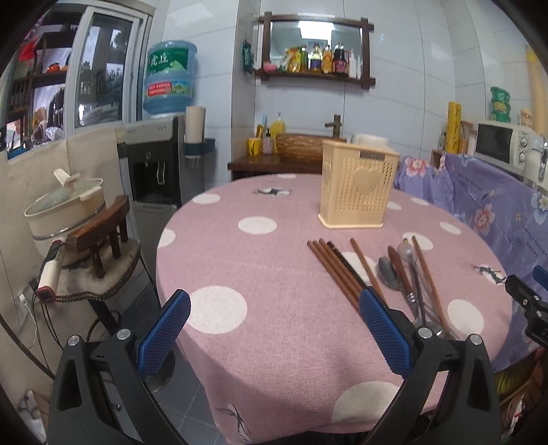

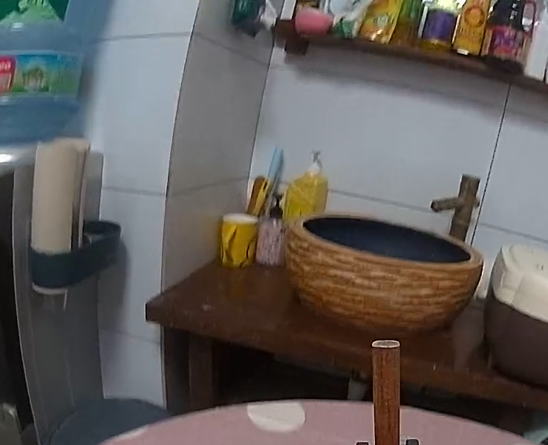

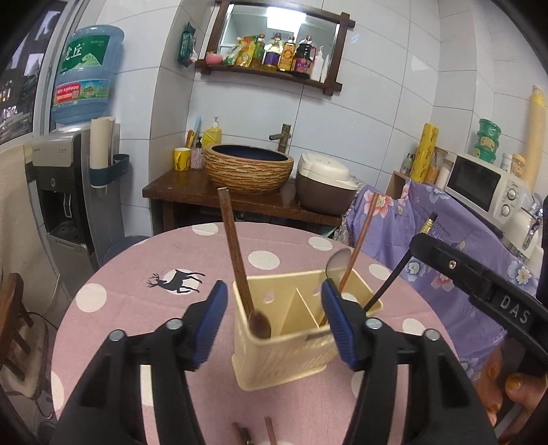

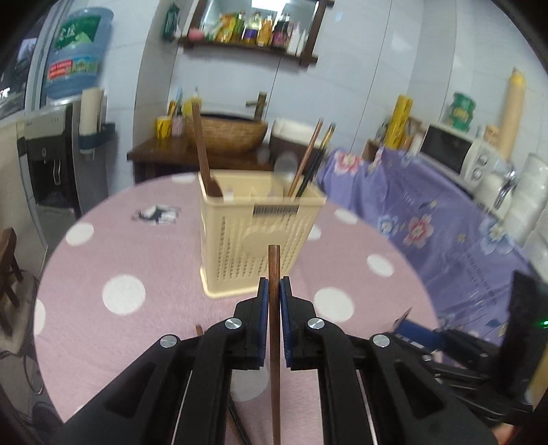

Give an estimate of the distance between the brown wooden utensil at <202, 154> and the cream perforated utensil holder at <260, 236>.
4.5 in
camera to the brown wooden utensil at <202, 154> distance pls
8.5 in
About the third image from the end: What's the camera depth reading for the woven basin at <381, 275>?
27.5 in
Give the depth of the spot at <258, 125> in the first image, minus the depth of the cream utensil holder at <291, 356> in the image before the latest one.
42.4 in
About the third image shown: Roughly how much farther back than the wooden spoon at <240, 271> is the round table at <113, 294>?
4.1 in
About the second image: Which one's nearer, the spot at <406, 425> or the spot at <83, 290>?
The spot at <406, 425>
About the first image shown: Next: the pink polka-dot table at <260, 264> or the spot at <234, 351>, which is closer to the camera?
The spot at <234, 351>
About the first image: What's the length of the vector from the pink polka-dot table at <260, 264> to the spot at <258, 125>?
48.0 in
